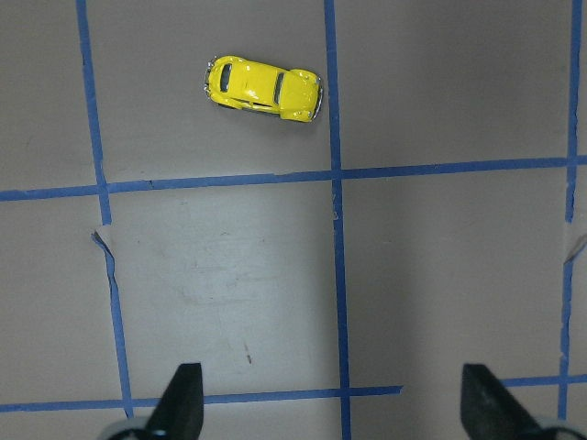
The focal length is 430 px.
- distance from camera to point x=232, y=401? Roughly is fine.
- approximately 48 centimeters
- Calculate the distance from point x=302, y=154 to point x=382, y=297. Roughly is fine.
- approximately 18 centimeters
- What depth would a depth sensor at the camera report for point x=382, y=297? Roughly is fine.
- approximately 46 centimeters
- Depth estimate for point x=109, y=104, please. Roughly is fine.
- approximately 43 centimeters
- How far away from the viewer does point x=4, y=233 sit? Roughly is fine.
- approximately 45 centimeters
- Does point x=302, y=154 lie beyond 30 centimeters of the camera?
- yep
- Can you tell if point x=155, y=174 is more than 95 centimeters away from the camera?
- nope
